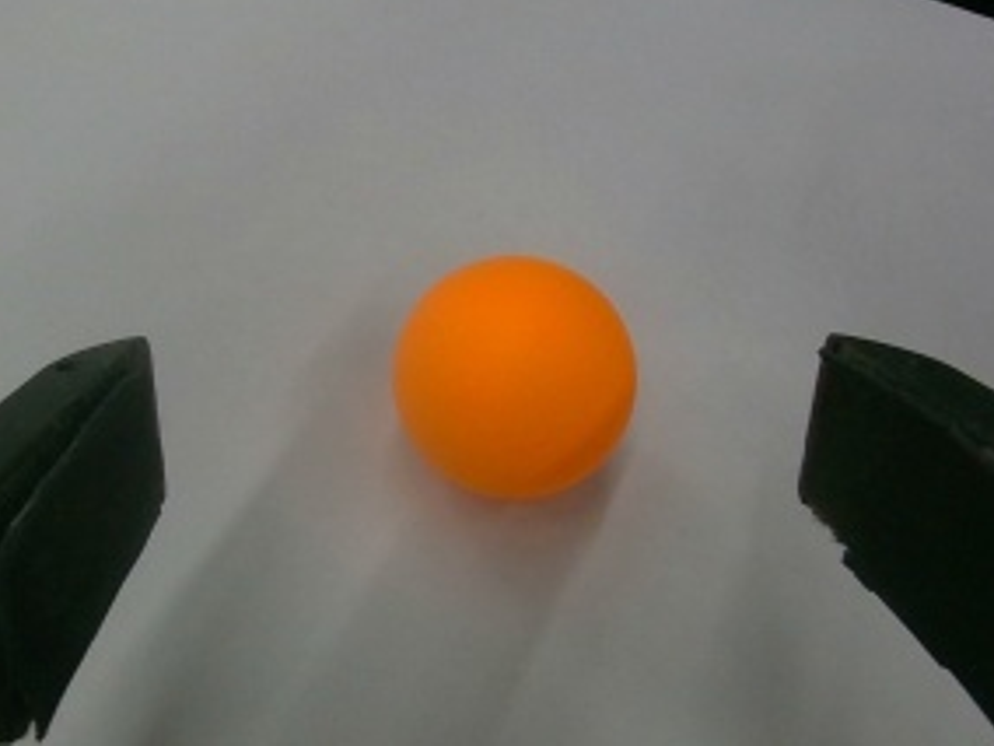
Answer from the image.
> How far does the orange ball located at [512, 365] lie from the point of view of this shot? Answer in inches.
4.4 inches
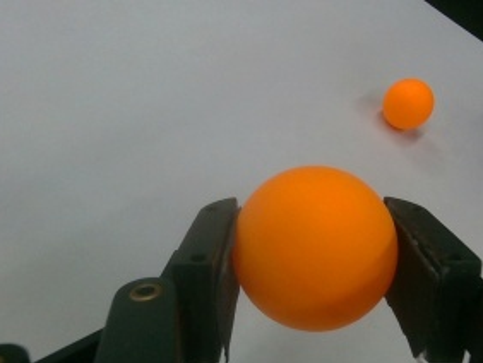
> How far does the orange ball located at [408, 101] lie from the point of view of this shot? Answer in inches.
11.2 inches
